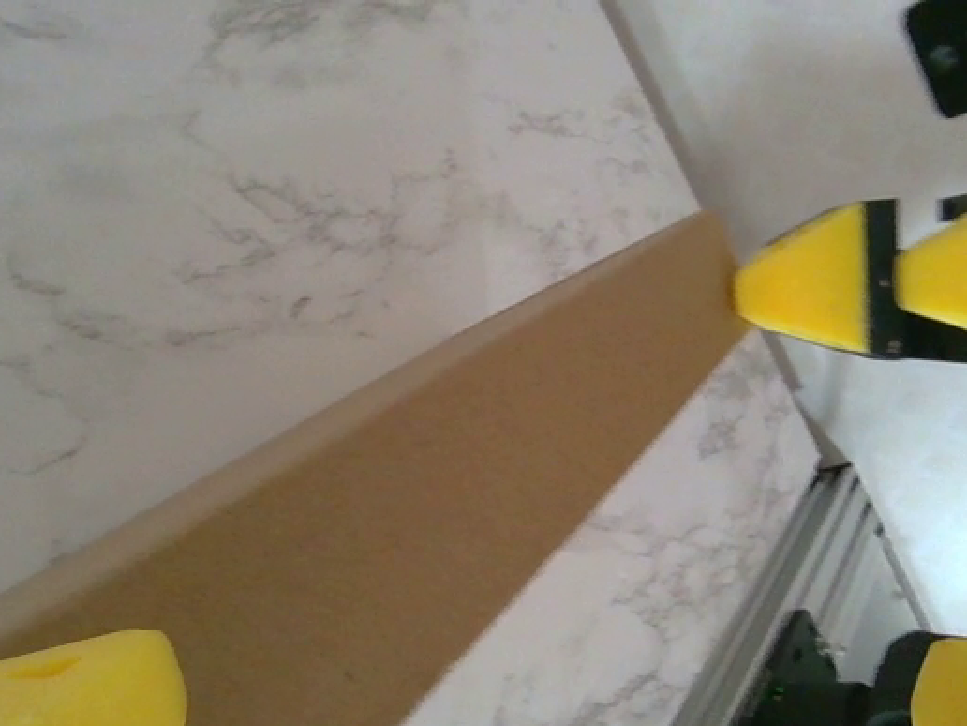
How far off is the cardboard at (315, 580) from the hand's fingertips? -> 2.4in
